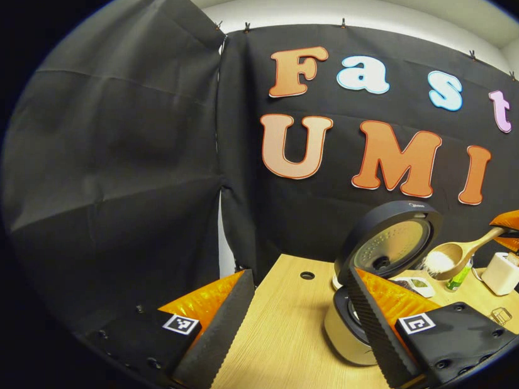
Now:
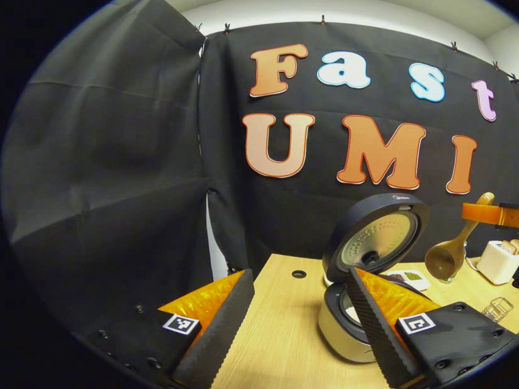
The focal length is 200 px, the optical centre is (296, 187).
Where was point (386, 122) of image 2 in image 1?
[403, 129]
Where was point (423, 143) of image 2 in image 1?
[439, 152]
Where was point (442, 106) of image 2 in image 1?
[459, 115]
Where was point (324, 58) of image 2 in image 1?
[344, 62]
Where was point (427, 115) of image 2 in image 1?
[444, 124]
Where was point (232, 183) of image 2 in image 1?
[246, 182]
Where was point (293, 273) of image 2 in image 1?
[301, 274]
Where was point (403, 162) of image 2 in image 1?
[418, 170]
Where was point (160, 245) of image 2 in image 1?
[170, 240]
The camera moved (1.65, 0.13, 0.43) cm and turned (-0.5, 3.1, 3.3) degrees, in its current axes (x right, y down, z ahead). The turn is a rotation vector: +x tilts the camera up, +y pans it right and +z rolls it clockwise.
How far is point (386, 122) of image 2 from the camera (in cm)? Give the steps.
Same point in image 1: (403, 129)
Lens distortion: too large to triangulate
Estimated depth ≈ 75.0 cm
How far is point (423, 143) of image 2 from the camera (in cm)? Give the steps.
Same point in image 1: (439, 152)
Lens distortion: too large to triangulate
Estimated depth ≈ 73.5 cm
